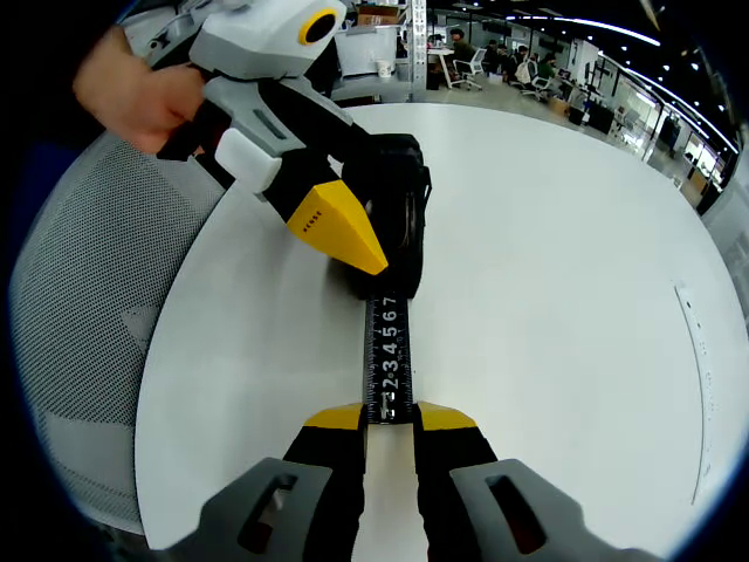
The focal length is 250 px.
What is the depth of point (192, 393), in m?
0.129
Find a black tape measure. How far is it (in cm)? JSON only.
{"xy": [389, 386], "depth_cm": 11.8}
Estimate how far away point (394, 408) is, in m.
0.112
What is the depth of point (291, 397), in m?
0.131
